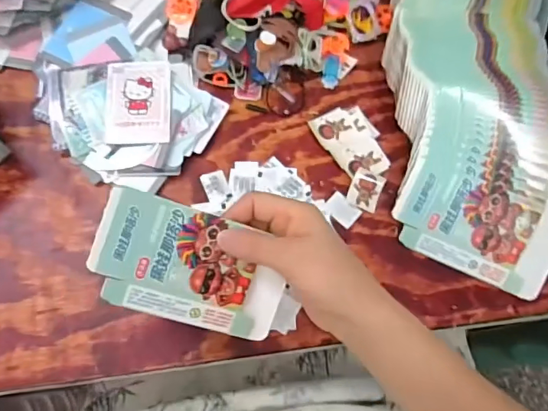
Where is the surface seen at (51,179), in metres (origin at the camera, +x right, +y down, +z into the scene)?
(-0.219, -0.025, 0.454)

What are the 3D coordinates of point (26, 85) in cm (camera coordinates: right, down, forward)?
(-26.1, -12.6, 48.6)

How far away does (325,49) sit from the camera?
514 mm

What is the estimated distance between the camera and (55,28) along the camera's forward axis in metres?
0.499

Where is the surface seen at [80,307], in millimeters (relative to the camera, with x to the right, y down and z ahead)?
(-176, 93, 424)

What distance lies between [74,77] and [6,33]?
9.5cm

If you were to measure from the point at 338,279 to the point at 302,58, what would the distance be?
262 millimetres

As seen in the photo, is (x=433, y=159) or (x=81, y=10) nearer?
(x=433, y=159)

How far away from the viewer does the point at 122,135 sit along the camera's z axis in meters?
0.454

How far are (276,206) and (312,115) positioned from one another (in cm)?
17.6

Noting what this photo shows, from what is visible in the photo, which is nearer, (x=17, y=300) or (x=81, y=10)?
(x=17, y=300)

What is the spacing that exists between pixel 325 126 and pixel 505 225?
0.624 feet

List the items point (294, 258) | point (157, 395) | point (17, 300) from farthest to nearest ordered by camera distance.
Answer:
point (157, 395) → point (17, 300) → point (294, 258)

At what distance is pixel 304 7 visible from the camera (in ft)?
1.614

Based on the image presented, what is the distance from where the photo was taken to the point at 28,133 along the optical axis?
1.541ft

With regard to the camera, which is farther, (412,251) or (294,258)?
(412,251)

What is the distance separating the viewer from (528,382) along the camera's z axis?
40.43 inches

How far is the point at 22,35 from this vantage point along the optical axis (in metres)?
0.498

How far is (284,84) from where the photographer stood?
19.68 inches

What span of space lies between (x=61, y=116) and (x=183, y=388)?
29.8 cm

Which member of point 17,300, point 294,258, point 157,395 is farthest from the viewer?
point 157,395

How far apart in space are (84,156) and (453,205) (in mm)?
353

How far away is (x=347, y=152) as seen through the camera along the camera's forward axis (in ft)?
1.593
